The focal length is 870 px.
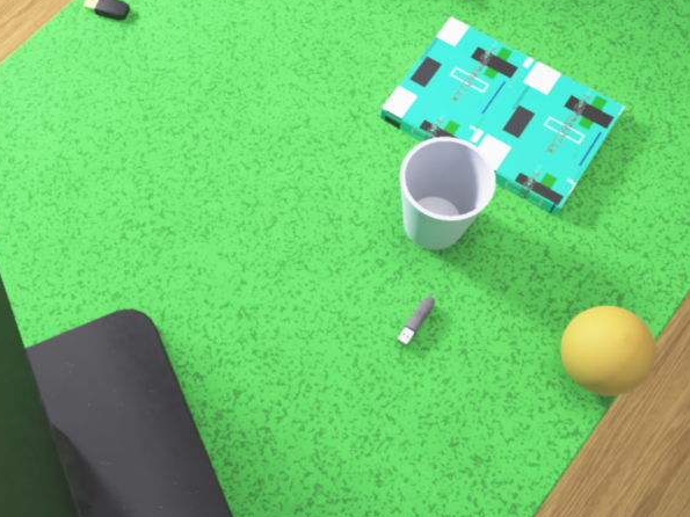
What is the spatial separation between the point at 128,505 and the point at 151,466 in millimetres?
32

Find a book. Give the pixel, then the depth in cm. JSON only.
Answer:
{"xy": [505, 113], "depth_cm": 76.1}

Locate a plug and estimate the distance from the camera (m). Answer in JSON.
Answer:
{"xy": [108, 7], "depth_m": 0.799}

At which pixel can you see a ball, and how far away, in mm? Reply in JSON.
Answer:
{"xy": [608, 350], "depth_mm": 629}

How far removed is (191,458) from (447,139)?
1.018 ft

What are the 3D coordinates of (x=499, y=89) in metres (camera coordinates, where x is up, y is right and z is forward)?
(0.148, 0.135, 0.771)

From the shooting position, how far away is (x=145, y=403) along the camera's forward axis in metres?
0.650

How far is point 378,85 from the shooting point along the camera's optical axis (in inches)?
31.01

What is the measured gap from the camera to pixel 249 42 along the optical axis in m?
0.801

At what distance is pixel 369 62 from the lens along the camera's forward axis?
79.7 cm

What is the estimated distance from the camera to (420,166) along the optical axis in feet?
2.280

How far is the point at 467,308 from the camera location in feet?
2.312

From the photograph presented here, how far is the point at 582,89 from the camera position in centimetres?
77.4

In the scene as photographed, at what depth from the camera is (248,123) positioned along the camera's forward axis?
766 mm

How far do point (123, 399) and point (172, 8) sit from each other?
0.381 meters

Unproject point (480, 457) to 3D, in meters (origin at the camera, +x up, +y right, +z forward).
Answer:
(-0.149, 0.101, 0.657)

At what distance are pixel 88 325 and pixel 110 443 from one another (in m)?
0.097
